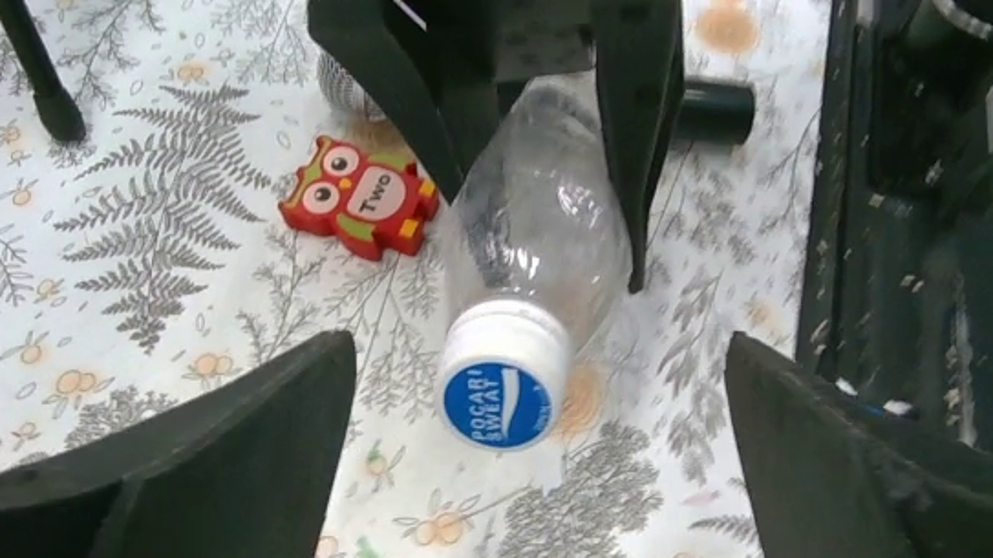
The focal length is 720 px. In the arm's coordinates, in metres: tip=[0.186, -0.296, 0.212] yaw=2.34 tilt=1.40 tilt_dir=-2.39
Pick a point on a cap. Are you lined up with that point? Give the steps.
Cap: pixel (507, 359)
Where the gripper would land if it went straight down: (537, 368)
Error right in the image ~ -0.006 m
Error up in the image ~ 0.001 m
Image right, in the arm's axes = (cos(yaw), sin(yaw)) = (cos(2.34), sin(2.34)) = (-0.696, 0.718)
Image up, in the arm's axes = (-sin(yaw), cos(yaw)) = (-0.718, -0.696)
Move = error right * image right + error up * image up = -0.006 * (-0.696, 0.718) + 0.001 * (-0.718, -0.696) = (0.003, -0.005) m
Goal = tip + move = (0.186, -0.296) + (0.003, -0.005) = (0.189, -0.301) m
Length of the move = sqrt(0.003**2 + (-0.005)**2) = 0.006 m
Lined up (within 0.02 m)? 0.006 < 0.02, so yes
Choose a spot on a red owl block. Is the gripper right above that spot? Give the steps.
Red owl block: pixel (368, 202)
Where the gripper would land if it went straight down: (537, 368)
Error right in the image ~ -0.074 m
Error up in the image ~ 0.144 m
Image right, in the arm's axes = (cos(yaw), sin(yaw)) = (cos(2.34), sin(2.34)) = (-0.696, 0.718)
Image up, in the arm's axes = (-sin(yaw), cos(yaw)) = (-0.718, -0.696)
Move = error right * image right + error up * image up = -0.074 * (-0.696, 0.718) + 0.144 * (-0.718, -0.696) = (-0.052, -0.153) m
Goal = tip + move = (0.186, -0.296) + (-0.052, -0.153) = (0.134, -0.449) m
Length of the move = sqrt((-0.052)**2 + (-0.153)**2) = 0.162 m
Lined up (within 0.02 m)? 0.162 >= 0.02, so no
